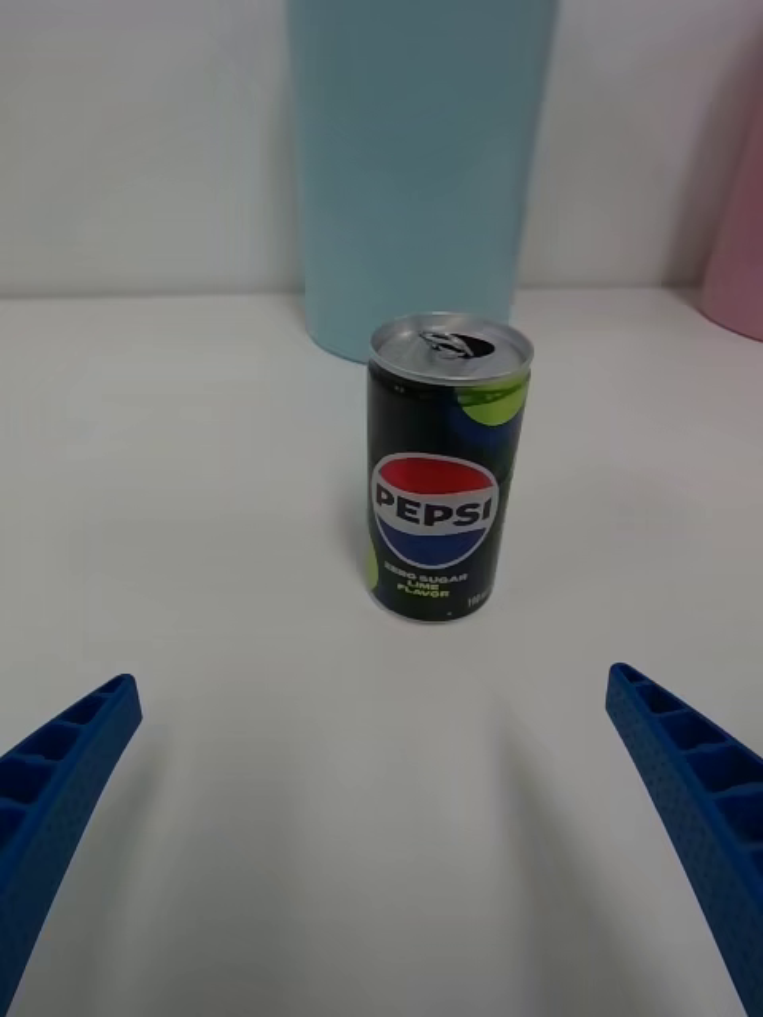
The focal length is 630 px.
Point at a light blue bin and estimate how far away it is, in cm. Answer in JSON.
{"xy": [414, 153], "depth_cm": 33.7}
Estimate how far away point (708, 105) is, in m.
0.469
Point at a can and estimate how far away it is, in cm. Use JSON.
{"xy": [444, 415], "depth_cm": 18.4}
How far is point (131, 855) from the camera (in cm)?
16.8
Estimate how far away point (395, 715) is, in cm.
20.4
